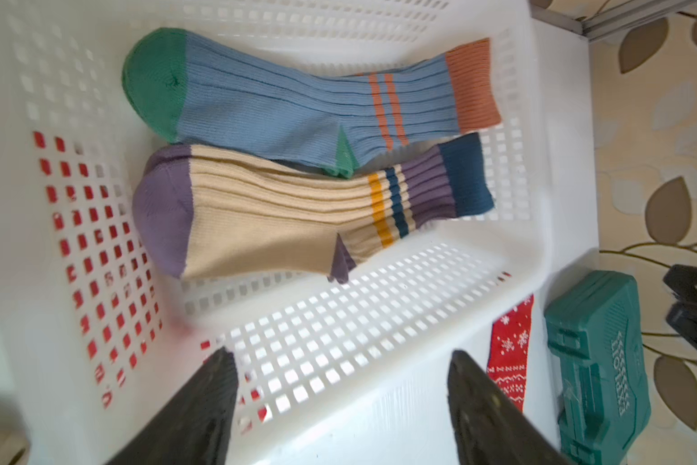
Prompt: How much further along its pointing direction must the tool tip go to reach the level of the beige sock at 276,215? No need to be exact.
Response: Roughly 14cm

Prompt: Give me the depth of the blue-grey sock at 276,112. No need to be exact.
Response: Roughly 23cm

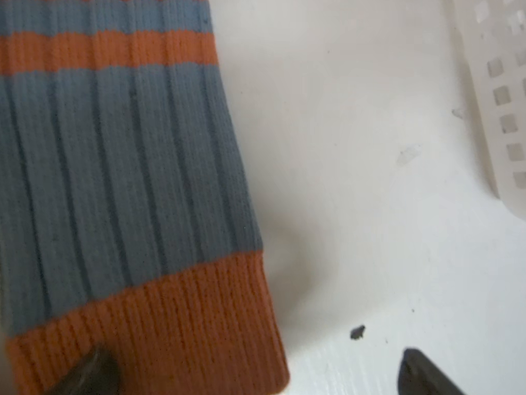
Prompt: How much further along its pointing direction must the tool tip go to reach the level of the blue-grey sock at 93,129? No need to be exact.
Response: Roughly 3cm

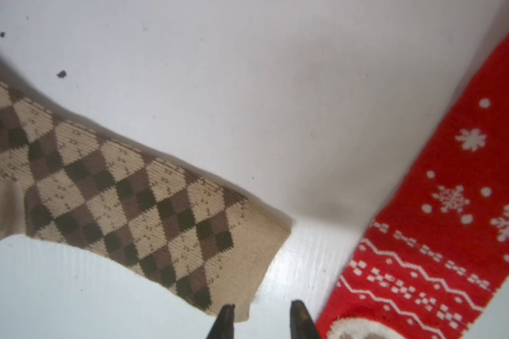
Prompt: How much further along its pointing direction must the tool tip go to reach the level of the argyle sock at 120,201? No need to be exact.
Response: Roughly 7cm

